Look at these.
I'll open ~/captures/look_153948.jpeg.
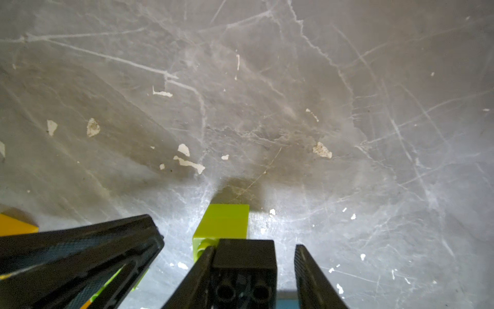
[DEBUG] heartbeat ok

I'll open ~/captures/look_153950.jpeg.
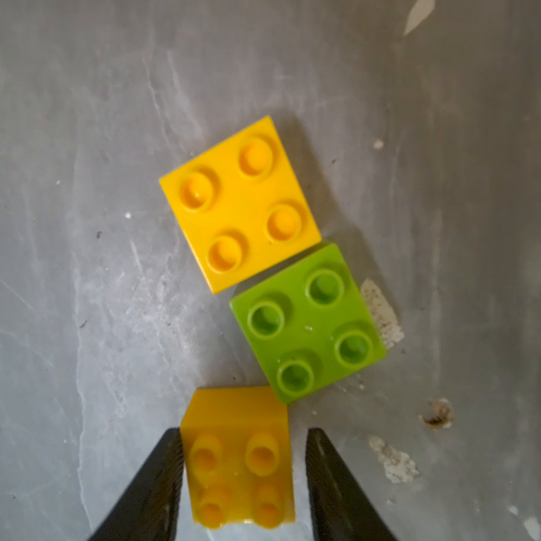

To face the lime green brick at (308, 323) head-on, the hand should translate 17 millimetres right and 42 millimetres up.
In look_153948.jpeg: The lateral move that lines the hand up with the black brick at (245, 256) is 4 millimetres left.
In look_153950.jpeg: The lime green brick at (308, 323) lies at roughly 78 millimetres from the camera.
